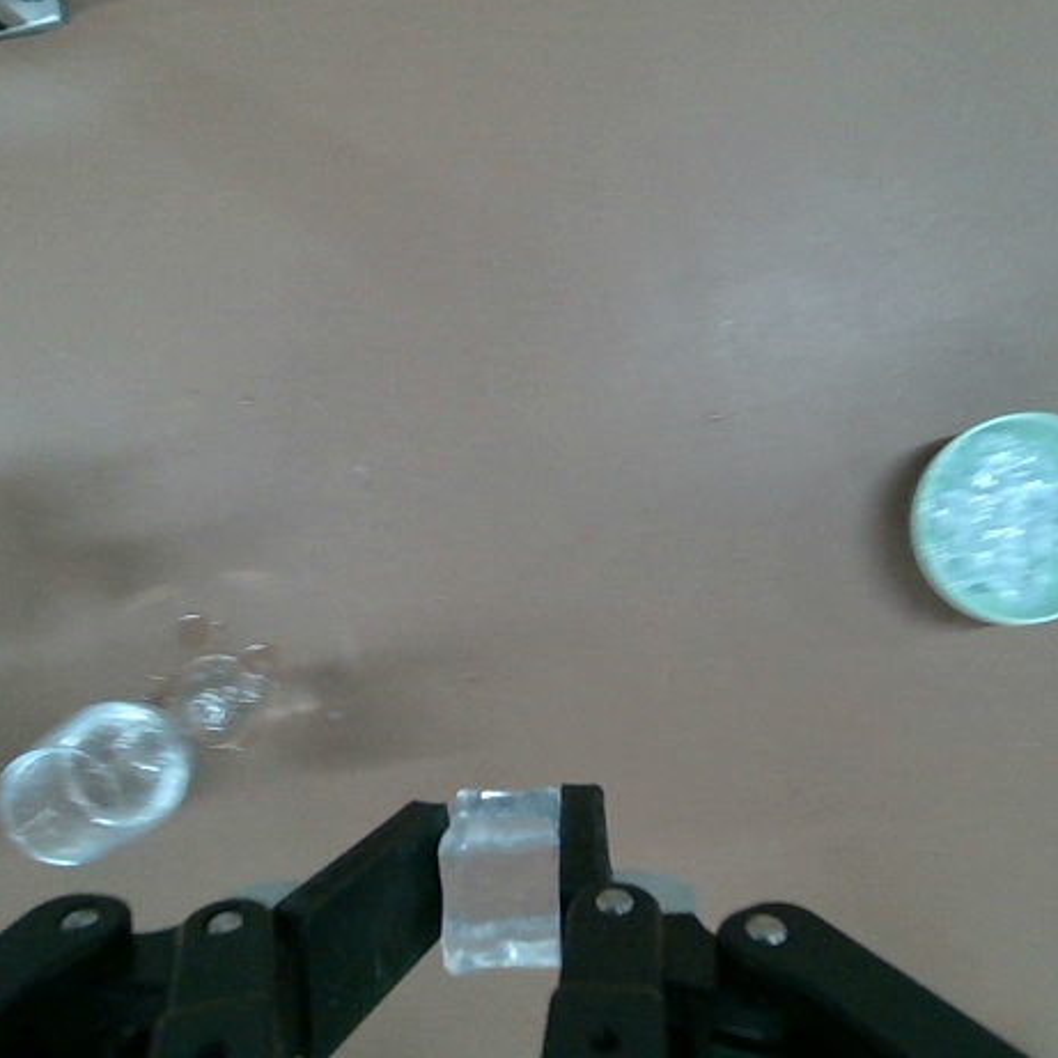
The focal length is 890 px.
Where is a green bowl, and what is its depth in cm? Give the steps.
Position in the image: (1024, 508)
Edges: (1024, 414), (1024, 623)
Span in pixels = 623 − 414 = 209 px
Actual span ≈ 13.4 cm
Distance = focal length × actual span / span in pixels = 890 × 13.4 / 209 = 57.1 cm
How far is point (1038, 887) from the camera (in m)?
0.629
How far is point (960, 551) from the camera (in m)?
0.574
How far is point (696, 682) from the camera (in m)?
0.631
